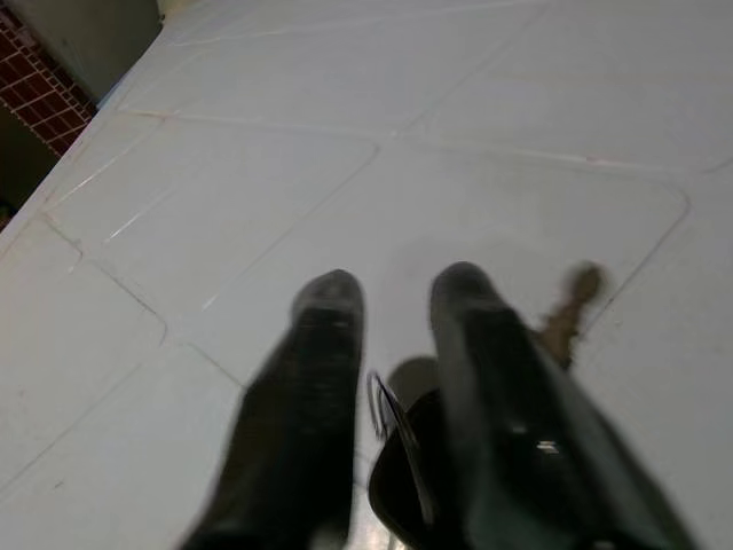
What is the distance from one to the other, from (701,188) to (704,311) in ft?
0.132

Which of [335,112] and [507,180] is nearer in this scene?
[507,180]

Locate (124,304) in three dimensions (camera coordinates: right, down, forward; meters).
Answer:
(-0.106, 0.015, 0.201)

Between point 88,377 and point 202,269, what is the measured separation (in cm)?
5.8

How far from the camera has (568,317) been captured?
0.113m

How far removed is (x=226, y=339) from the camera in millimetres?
158

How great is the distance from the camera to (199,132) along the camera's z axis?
0.312 metres

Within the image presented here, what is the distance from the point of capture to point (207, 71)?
411 mm

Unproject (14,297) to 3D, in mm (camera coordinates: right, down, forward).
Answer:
(-195, 16, 255)

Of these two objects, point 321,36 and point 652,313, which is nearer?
point 652,313

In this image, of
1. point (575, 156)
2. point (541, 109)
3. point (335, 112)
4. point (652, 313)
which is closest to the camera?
point (652, 313)

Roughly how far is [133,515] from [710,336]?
0.490 feet

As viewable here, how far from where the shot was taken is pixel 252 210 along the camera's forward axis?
0.211m

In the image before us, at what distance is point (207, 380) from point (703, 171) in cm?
15.8

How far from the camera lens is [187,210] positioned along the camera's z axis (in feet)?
0.783

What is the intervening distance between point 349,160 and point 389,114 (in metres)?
0.035

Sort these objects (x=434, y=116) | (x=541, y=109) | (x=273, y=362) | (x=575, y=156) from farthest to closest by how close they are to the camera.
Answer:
(x=434, y=116) > (x=541, y=109) > (x=575, y=156) > (x=273, y=362)

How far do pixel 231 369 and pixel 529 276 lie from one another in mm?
95

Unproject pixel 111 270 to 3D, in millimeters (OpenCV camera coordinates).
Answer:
(-126, 1, 227)

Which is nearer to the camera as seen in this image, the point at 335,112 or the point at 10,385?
the point at 10,385

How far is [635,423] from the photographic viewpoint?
3.64 inches

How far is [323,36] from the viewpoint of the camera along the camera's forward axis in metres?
0.347

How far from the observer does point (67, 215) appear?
12.14 inches
